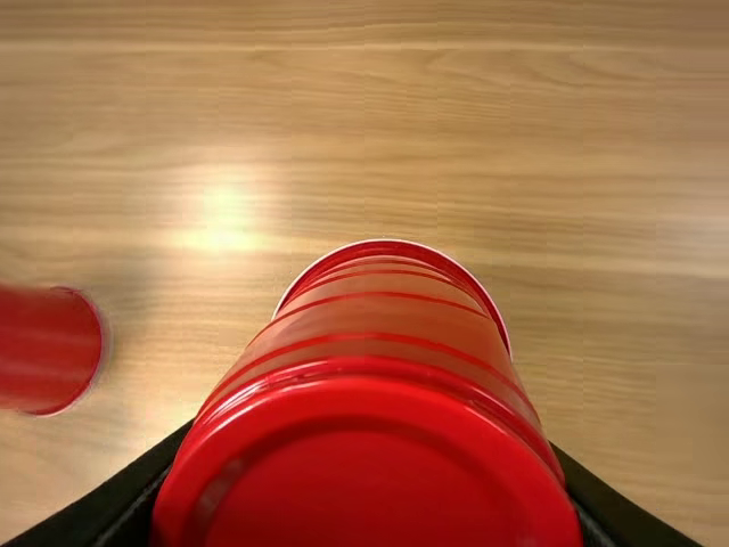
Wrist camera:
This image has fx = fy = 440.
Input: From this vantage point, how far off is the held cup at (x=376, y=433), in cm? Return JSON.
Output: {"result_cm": 6.2}
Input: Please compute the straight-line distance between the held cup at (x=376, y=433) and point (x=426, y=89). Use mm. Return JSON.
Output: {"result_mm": 335}
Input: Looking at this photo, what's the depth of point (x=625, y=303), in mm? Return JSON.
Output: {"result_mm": 293}
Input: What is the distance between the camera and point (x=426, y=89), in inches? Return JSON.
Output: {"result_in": 13.6}
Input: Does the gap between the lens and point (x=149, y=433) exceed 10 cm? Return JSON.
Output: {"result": true}
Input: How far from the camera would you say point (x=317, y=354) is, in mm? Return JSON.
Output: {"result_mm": 66}
